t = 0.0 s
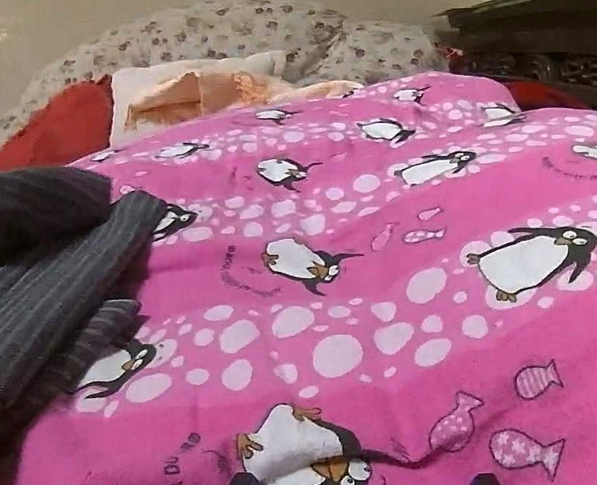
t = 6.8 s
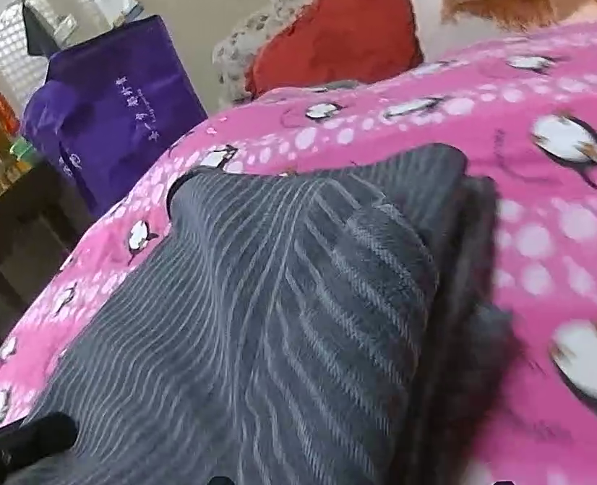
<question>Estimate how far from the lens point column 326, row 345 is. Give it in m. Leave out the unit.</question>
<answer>0.11</answer>
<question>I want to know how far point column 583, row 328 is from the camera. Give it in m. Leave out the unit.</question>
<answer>0.12</answer>
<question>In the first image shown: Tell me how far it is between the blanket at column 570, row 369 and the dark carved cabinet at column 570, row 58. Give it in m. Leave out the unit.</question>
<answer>0.80</answer>
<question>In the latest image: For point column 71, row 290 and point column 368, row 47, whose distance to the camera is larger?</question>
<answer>point column 368, row 47</answer>
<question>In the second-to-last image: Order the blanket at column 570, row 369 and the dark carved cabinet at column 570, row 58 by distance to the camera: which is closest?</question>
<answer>blanket</answer>
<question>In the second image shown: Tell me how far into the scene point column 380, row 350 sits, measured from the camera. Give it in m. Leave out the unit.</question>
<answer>0.11</answer>
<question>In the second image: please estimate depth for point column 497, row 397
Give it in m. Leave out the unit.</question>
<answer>0.12</answer>
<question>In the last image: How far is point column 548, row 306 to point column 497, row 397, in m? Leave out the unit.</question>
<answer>0.04</answer>
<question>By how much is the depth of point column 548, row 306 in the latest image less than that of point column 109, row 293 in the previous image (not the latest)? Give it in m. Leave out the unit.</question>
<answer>0.08</answer>
